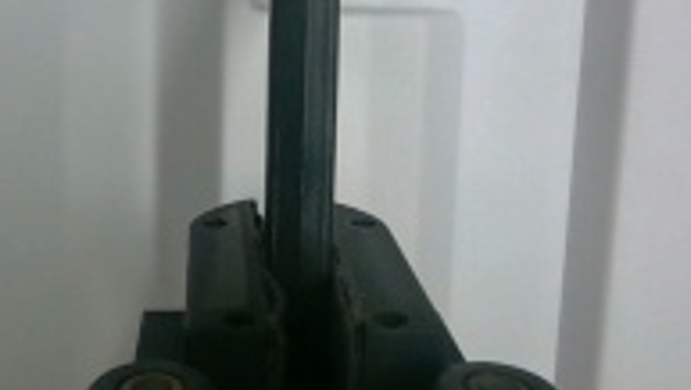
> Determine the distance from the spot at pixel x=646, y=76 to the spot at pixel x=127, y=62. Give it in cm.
18.9 cm.
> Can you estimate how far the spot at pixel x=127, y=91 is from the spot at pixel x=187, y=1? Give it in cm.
4.0 cm.
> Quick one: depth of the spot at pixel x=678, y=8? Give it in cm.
30.5 cm.
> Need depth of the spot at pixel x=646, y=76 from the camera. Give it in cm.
30.6 cm.
